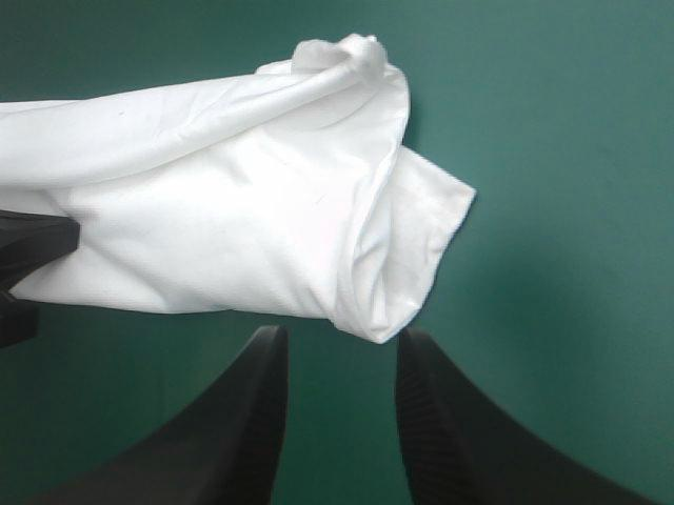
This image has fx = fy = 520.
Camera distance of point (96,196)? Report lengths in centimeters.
about 33.9 cm

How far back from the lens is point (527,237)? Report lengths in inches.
about 10.9 in

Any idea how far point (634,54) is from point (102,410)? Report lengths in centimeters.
about 39.5 cm

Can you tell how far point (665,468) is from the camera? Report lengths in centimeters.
about 24.6 cm

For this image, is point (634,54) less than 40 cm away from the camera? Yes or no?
yes

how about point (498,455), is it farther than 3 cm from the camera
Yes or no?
yes

